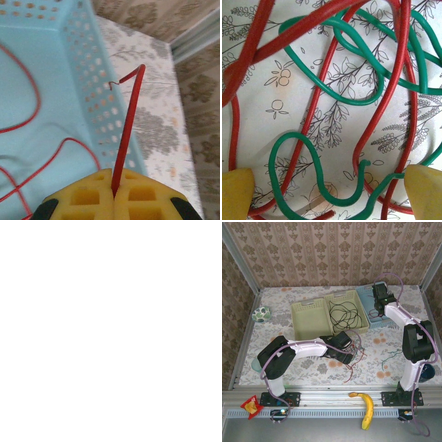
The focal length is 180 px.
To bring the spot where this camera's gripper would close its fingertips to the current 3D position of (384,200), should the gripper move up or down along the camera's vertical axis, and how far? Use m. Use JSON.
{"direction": "down", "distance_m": 0.017}

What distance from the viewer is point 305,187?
0.323 feet

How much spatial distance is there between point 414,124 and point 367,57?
1.83 inches

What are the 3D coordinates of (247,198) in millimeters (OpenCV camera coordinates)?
(-42, 44, 86)

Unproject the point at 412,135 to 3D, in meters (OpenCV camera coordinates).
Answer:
(0.045, 0.014, 0.101)

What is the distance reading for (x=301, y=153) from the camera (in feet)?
0.316

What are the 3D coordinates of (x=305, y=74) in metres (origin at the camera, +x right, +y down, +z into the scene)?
(-0.013, -0.018, 0.091)

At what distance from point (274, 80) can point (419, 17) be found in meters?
0.083

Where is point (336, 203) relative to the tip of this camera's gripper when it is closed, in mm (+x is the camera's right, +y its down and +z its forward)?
(4, 16, 3)

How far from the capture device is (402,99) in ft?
0.331

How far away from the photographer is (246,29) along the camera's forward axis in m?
0.087

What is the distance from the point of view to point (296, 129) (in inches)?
3.73

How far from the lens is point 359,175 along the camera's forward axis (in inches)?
3.87

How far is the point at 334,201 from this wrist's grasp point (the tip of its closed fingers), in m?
0.016

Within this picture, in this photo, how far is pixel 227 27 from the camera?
8.5 cm

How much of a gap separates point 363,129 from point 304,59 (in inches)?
1.92

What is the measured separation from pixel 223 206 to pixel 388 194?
8.3 cm

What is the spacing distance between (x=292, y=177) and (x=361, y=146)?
41mm

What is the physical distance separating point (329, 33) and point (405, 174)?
0.272ft

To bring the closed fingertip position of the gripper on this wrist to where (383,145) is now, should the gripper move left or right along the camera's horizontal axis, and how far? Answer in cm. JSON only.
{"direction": "right", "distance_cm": 3.1}

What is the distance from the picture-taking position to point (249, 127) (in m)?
0.091

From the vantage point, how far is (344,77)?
95 millimetres
